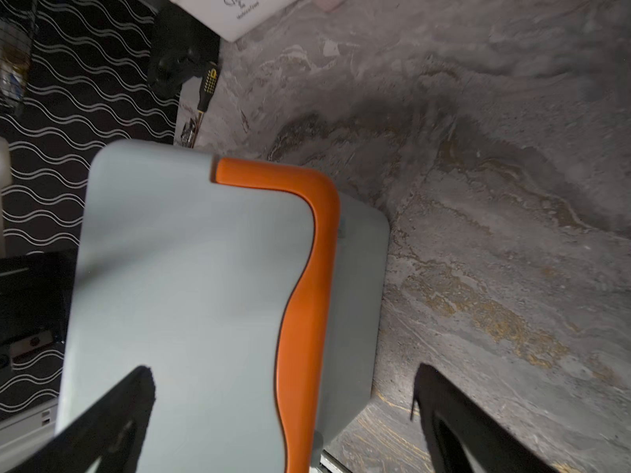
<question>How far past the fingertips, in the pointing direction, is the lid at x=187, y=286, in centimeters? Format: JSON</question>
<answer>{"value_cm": 6.1}</answer>
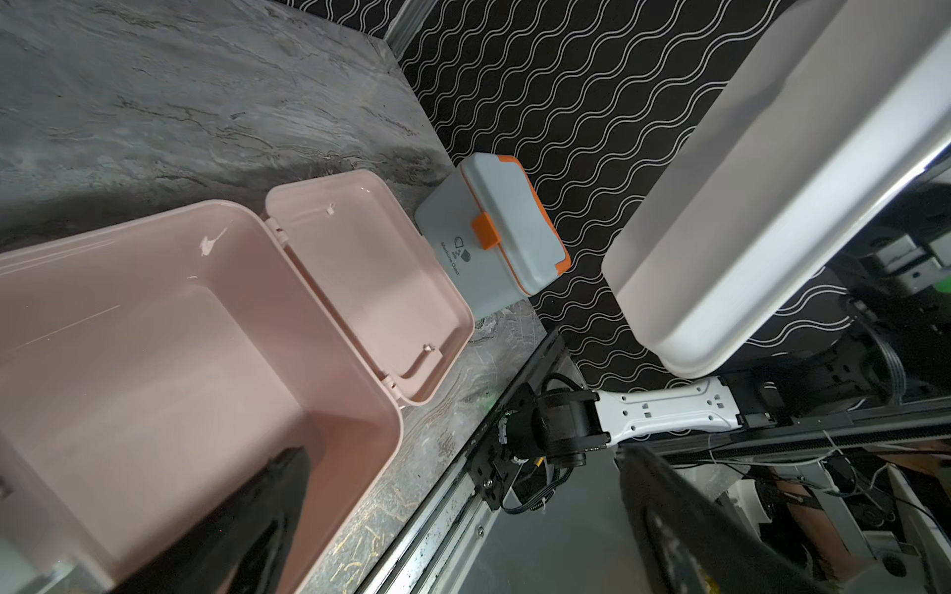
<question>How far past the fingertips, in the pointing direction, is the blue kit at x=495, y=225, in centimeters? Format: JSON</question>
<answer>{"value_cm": 39.4}</answer>
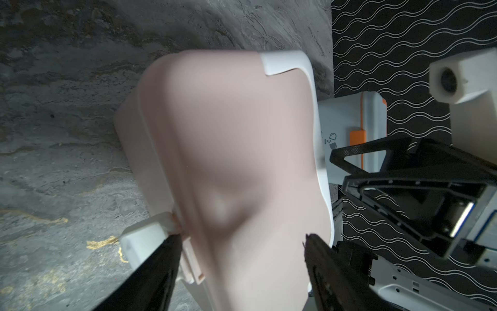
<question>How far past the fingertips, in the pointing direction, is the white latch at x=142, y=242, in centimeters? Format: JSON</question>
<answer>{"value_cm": 0.8}</answer>
